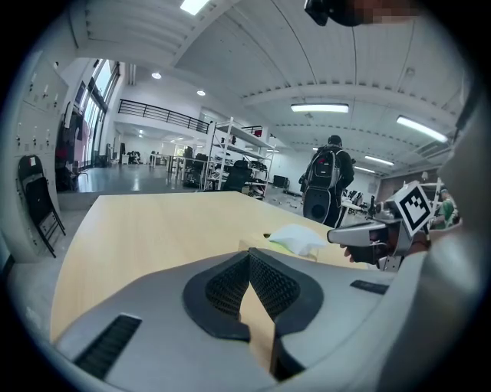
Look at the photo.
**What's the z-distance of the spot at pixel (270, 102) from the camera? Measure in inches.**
Roughly 100.7 in from the viewpoint.

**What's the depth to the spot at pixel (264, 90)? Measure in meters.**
Around 2.092 m.

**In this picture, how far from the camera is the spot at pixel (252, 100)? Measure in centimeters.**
I'd say 242.3 cm.

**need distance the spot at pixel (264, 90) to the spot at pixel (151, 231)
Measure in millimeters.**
Straight line: 3148 mm.

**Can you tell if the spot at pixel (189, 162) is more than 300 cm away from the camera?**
yes

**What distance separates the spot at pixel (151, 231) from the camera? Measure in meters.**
Depth: 0.297 m.

